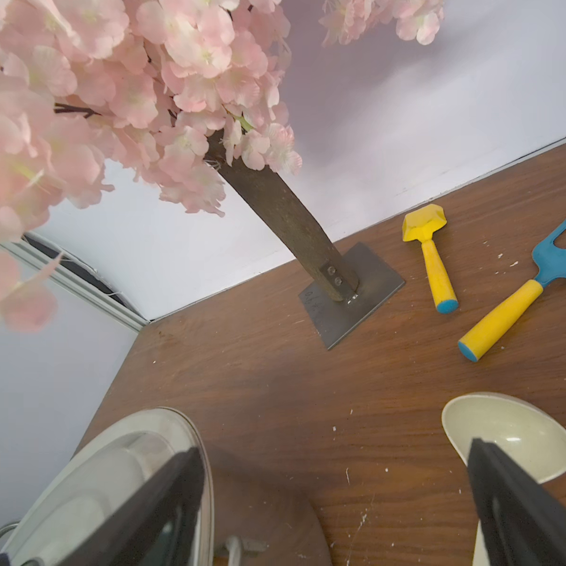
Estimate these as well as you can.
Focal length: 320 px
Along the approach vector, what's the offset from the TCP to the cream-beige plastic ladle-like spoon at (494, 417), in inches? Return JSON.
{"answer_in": 4.6}
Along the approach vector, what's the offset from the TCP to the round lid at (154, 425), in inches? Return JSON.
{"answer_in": 4.5}
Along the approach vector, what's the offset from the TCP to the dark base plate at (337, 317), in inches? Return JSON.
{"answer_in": 13.4}
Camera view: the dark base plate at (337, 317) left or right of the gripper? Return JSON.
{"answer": "right"}
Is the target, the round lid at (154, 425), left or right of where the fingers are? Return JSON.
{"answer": "left"}
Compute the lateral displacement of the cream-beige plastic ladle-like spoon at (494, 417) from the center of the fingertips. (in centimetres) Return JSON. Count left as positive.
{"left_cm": -13.1}
